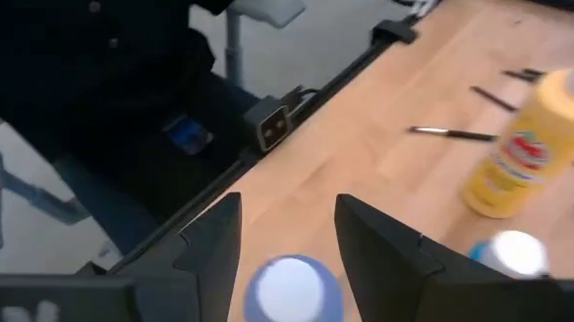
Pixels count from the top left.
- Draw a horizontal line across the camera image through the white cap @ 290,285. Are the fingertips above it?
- Yes.
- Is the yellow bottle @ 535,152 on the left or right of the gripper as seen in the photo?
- right
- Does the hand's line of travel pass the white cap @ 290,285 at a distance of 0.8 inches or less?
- No.
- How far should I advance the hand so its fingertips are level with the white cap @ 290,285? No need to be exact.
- That'd be 1 centimetre.
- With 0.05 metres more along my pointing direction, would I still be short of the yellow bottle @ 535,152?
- Yes.
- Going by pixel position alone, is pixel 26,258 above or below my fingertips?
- Pixel 26,258 appears below the fingertips in the photo.
